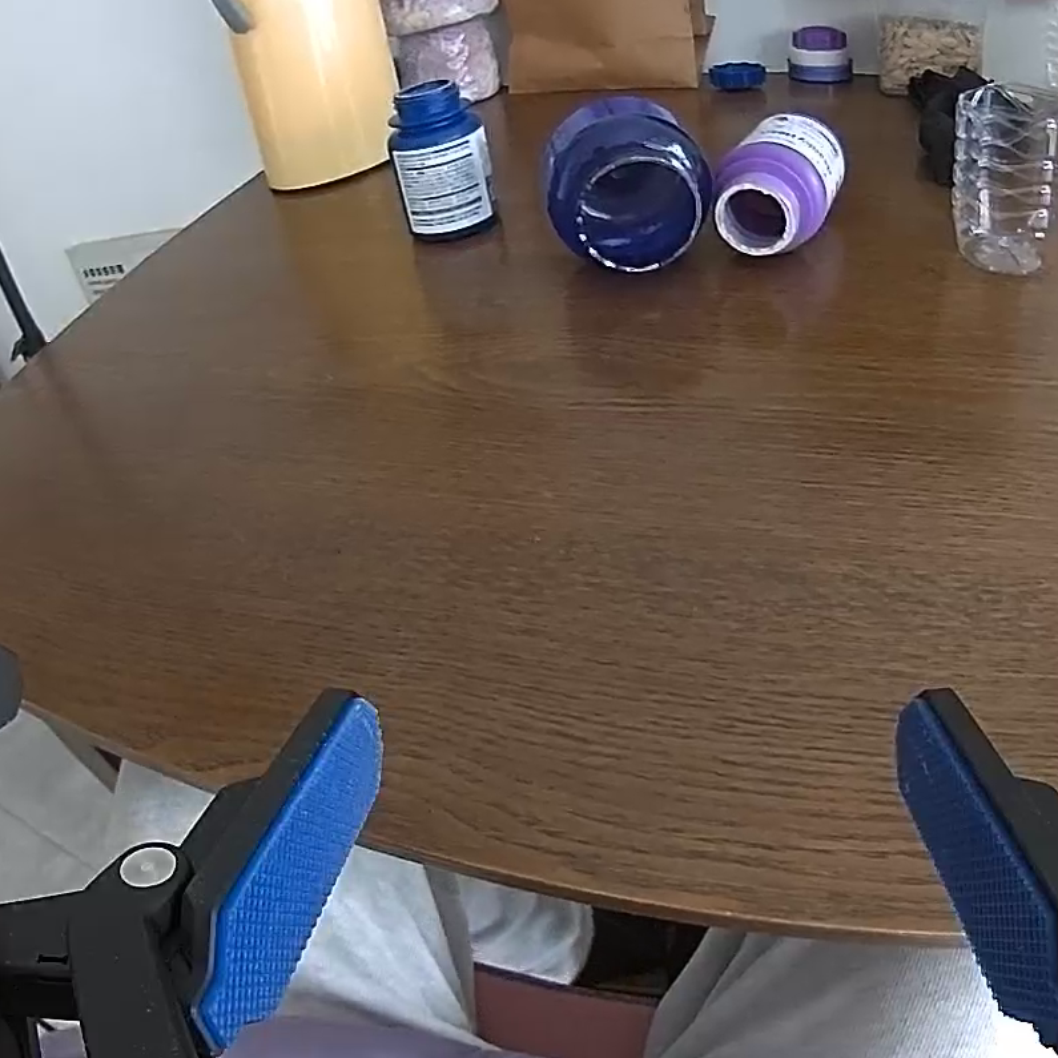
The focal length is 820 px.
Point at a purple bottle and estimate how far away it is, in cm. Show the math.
Location: (783, 184)
Edges: (739, 142), (819, 231)
Size in pixels = sqrt((819 - 739)^2 + (231 - 142)^2) = 120 px
True size: about 6.3 cm
Distance from the camera = focal length * true size / size in pixels = 820 * 6.3 / 120 = 43.0 cm
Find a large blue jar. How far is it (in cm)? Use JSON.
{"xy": [623, 201], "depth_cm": 38.8}
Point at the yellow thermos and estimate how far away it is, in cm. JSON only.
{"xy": [294, 15], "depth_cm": 54.3}
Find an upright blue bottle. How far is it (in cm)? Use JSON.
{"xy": [443, 164], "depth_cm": 46.5}
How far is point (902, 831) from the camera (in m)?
0.193
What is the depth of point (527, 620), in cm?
26.3
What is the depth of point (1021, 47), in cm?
66.9
